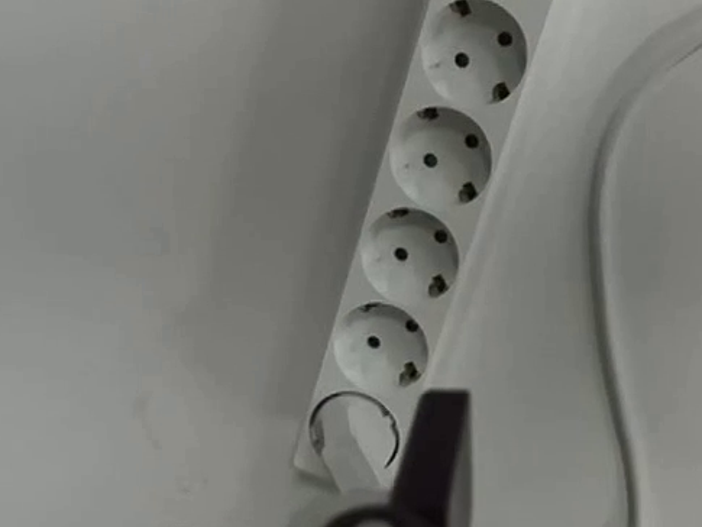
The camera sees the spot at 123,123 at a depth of 49.5 centimeters.
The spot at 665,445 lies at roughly 45.6 centimeters from the camera.
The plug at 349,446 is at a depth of 45.8 centimeters.
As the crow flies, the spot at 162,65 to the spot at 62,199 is 8.0 centimeters.
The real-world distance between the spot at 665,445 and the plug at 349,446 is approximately 13.9 centimeters.
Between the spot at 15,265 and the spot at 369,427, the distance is 18.9 centimeters.
